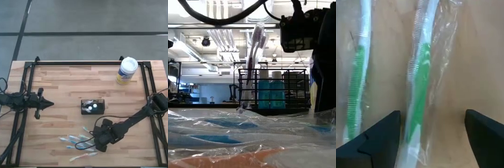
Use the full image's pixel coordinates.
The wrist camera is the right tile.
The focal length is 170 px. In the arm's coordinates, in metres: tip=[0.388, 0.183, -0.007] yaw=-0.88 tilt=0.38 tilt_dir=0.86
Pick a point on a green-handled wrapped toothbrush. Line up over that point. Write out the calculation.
Green-handled wrapped toothbrush: pixel (420, 96)
Where the gripper would land: (436, 118)
Offset right in the picture ≈ -0.009 m
Offset up in the picture ≈ 0.014 m
Picture right, in the arm's axes = (cos(yaw), sin(yaw)) = (cos(-0.88), sin(-0.88)) = (0.637, -0.771)
Picture up, in the arm's axes = (-sin(yaw), cos(yaw)) = (0.771, 0.637)
Move = offset right × picture right + offset up × picture up = -0.009 × (0.637, -0.771) + 0.014 × (0.771, 0.637) = (0.005, 0.016) m
New position = tip + move = (0.388, 0.183) + (0.005, 0.016) = (0.393, 0.199) m
Distance to move = √(0.005² + 0.016²) = 0.017 m
Lined up to begin with (within 0.02 m)? 0.017 < 0.02, so yes
